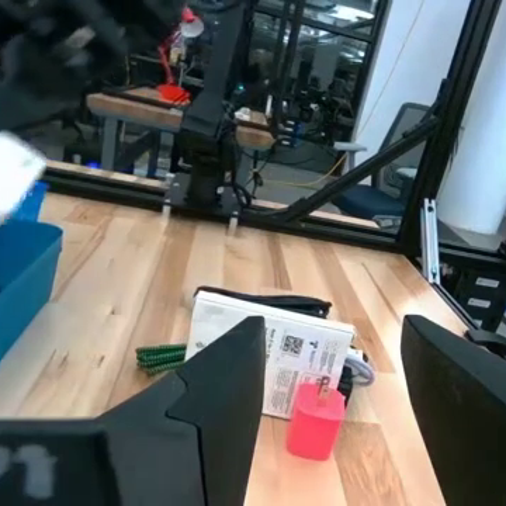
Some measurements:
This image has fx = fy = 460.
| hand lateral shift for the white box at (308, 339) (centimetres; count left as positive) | 0.2 |
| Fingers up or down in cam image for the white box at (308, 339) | down |
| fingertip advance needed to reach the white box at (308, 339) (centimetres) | 19.6 |
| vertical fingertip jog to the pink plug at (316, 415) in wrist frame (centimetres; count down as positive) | 15.2 |
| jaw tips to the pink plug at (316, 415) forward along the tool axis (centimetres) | 15.9 |
